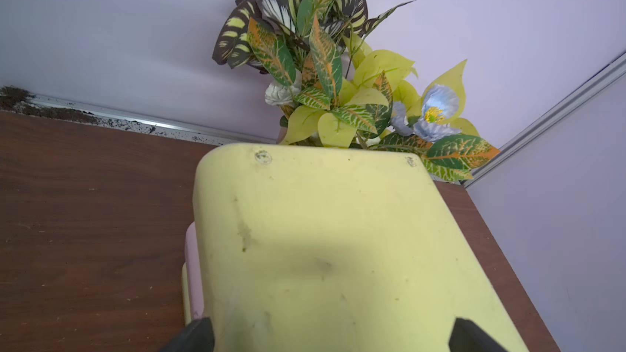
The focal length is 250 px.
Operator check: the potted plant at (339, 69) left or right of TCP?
Right
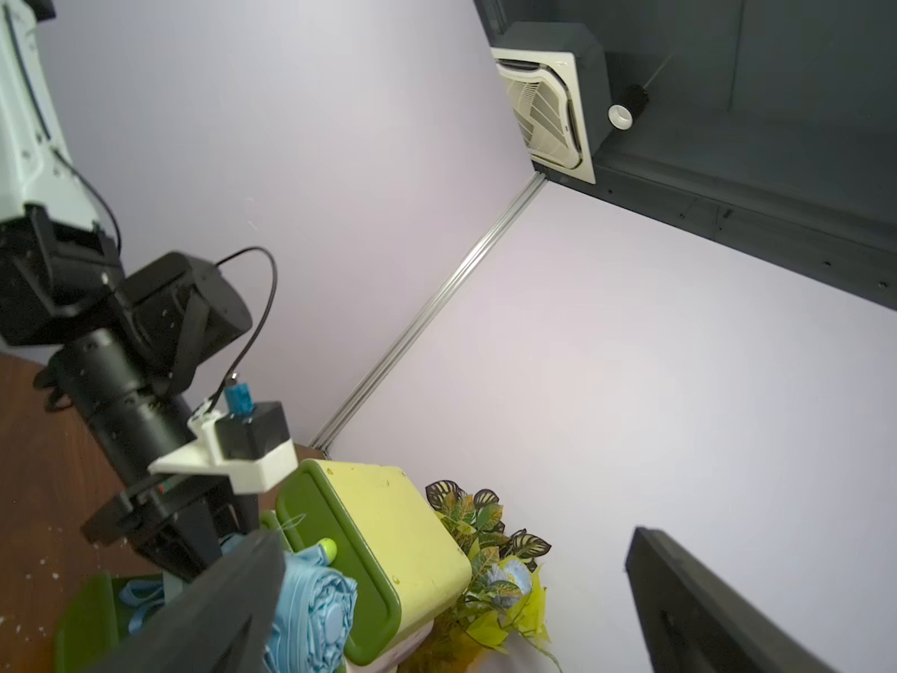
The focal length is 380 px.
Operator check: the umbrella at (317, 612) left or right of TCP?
Left
